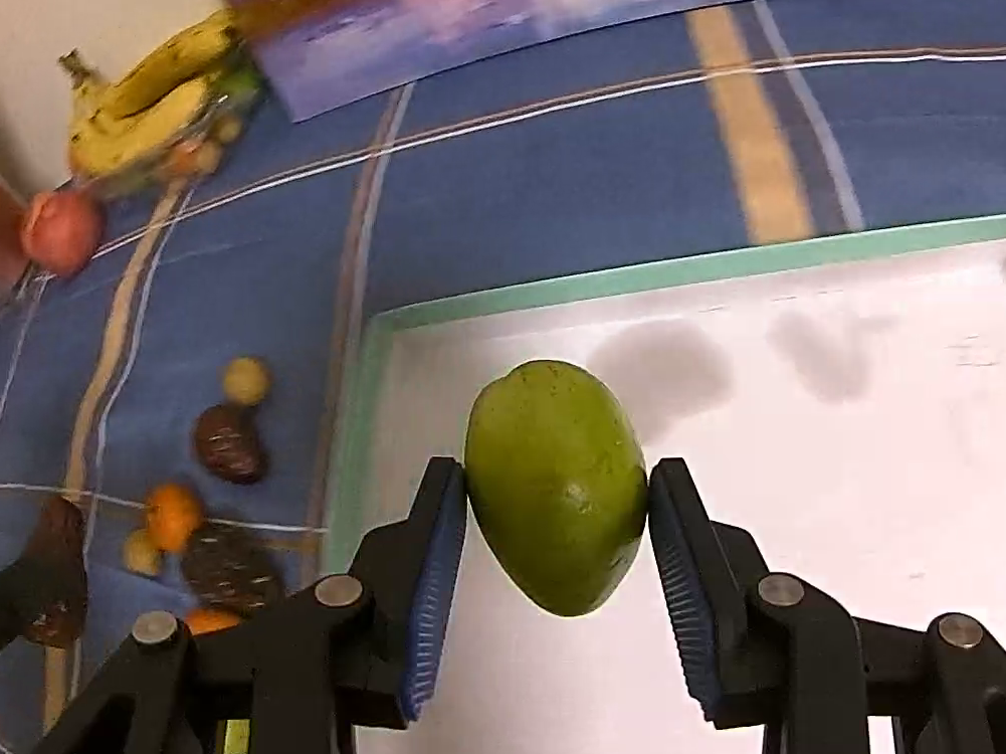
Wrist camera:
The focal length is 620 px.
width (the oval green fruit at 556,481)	3.3 centimeters.
